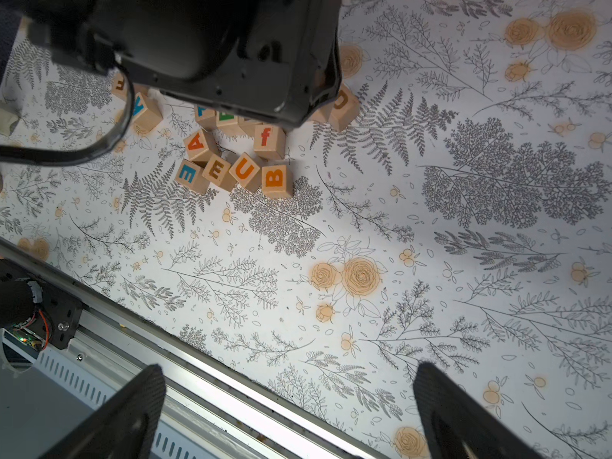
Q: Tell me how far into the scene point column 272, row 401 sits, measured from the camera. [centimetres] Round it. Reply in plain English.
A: Close to 29 cm.
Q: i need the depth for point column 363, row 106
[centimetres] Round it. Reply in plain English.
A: 31 cm from the camera.
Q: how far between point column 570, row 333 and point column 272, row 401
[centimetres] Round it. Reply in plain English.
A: Around 30 cm, point to point.
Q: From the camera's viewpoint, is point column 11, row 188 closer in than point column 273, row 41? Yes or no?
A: no
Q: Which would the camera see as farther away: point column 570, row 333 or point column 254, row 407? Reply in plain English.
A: Looks like point column 254, row 407.
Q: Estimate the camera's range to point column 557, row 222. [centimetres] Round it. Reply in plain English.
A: Somewhere near 26 cm.
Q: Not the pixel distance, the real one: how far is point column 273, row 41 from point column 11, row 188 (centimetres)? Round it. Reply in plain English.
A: ~58 cm
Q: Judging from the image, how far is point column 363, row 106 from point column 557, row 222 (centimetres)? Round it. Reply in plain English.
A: Around 22 cm.
